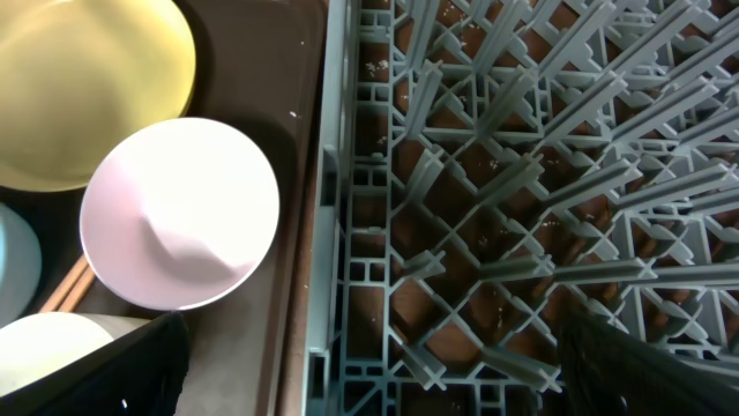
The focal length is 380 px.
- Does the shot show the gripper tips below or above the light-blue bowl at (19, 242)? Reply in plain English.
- In the shot, the gripper tips are below the light-blue bowl at (19, 242).
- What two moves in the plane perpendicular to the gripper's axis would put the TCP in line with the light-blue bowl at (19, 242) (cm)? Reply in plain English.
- It's 23.3 centimeters to the left and 5.4 centimeters down in the gripper's frame.
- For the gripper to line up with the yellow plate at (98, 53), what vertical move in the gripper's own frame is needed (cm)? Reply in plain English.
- 5.9 centimeters up in the tool frame.
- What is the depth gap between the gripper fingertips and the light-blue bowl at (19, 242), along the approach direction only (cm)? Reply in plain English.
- 14.2 centimeters.
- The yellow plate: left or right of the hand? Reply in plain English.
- Left, that's it.
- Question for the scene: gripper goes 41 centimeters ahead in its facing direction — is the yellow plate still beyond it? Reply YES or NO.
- NO
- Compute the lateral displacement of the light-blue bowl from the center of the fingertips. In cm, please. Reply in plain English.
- Should be 23.3 centimeters to the left.
